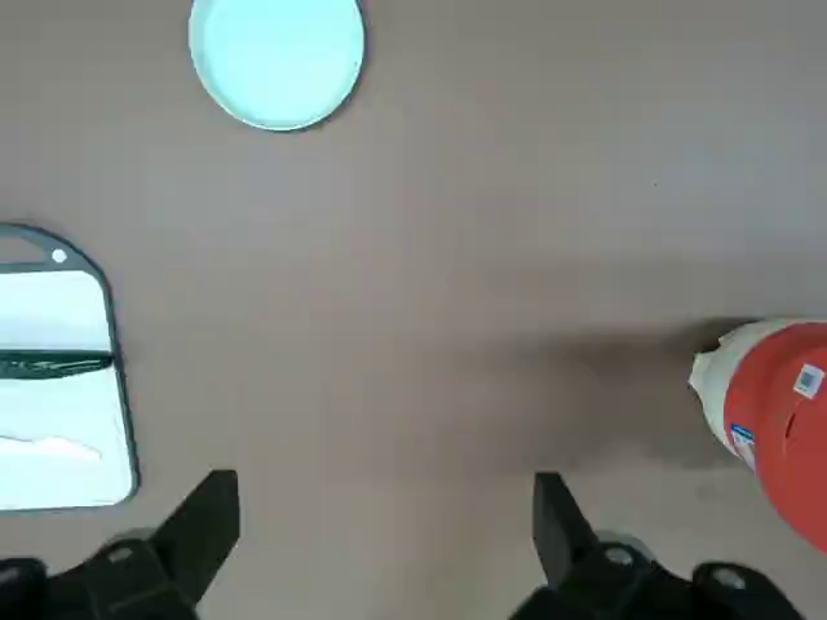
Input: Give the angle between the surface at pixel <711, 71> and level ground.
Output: 0 deg
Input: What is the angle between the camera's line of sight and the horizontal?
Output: 80 deg
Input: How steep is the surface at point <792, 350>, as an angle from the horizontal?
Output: 89 deg
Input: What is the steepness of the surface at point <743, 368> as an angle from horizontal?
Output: 88 deg
